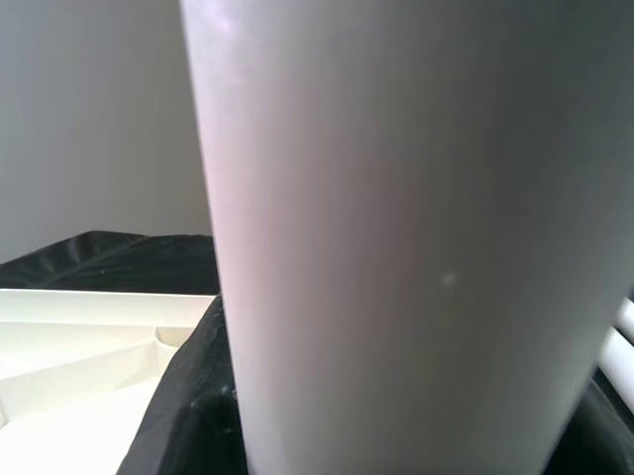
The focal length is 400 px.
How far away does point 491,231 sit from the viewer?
1.83 inches

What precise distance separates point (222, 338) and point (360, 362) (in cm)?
2.6

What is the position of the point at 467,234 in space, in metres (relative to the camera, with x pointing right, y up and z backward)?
(0.017, 0.000, -0.047)

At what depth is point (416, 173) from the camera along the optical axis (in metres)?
0.04

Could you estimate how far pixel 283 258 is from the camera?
0.05 metres

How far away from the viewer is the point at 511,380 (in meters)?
0.06

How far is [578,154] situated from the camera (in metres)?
0.04

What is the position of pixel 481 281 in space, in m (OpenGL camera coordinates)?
(0.020, -0.006, -0.049)

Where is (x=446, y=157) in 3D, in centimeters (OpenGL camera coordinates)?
(1.4, 0.8, -4.3)

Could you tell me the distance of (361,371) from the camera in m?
0.06

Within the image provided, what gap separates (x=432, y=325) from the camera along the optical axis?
0.169ft

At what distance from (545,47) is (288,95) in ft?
0.09

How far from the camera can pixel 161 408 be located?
0.198ft

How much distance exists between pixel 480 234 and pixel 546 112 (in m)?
0.01

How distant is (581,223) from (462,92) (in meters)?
0.02

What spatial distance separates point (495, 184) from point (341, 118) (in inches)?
0.73

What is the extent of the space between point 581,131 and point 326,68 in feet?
0.09

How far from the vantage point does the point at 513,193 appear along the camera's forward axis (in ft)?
0.15
